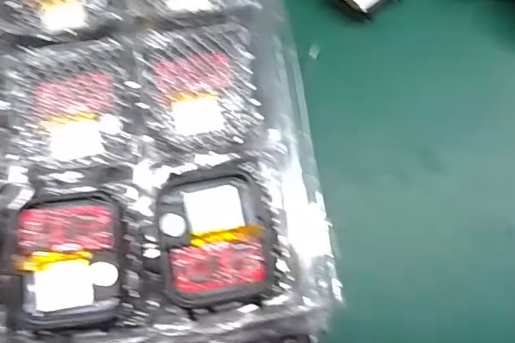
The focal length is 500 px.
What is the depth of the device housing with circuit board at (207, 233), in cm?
17.0
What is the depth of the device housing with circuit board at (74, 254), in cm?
16.8
